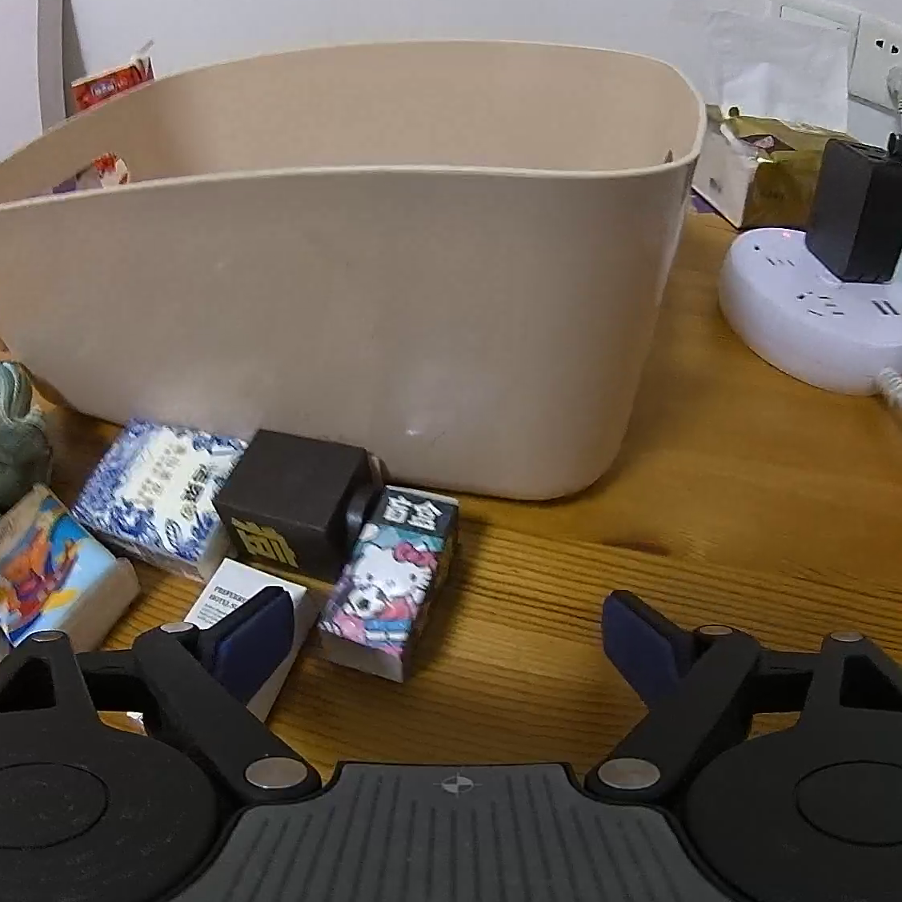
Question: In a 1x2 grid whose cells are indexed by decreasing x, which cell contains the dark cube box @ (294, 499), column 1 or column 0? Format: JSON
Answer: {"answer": "column 1"}

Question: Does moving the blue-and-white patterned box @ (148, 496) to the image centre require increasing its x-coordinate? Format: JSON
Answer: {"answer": "yes"}

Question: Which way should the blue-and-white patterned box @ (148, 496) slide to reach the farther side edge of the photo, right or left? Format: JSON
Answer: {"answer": "right"}

